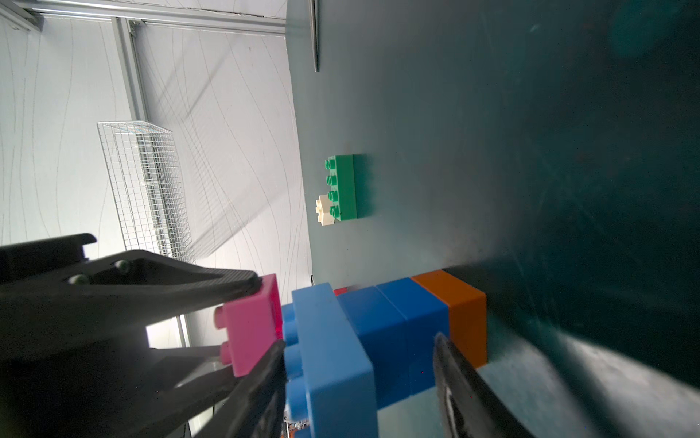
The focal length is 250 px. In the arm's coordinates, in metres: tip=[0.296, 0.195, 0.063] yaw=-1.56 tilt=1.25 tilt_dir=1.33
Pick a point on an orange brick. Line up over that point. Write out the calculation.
Orange brick: pixel (462, 315)
Where the gripper would land: (473, 324)
Error right in the image ≈ 0.007 m (measured parallel to the ground, though from here the point appears left of the landing spot)
Error up in the image ≈ 0.012 m
Image right, in the arm's axes = (cos(yaw), sin(yaw)) = (cos(-1.56), sin(-1.56)) = (0.011, -1.000)
Image up, in the arm's axes = (-sin(yaw), cos(yaw)) = (1.000, 0.011)
Move = error right × image right + error up × image up = 0.007 × (0.011, -1.000) + 0.012 × (1.000, 0.011) = (0.012, -0.007) m
Goal = tip + move = (0.296, 0.195) + (0.012, -0.007) = (0.308, 0.188) m
Distance to move = √(0.012² + (-0.007)²) = 0.014 m
Lined up to begin with (within 0.02 m)? 0.014 < 0.02, so yes
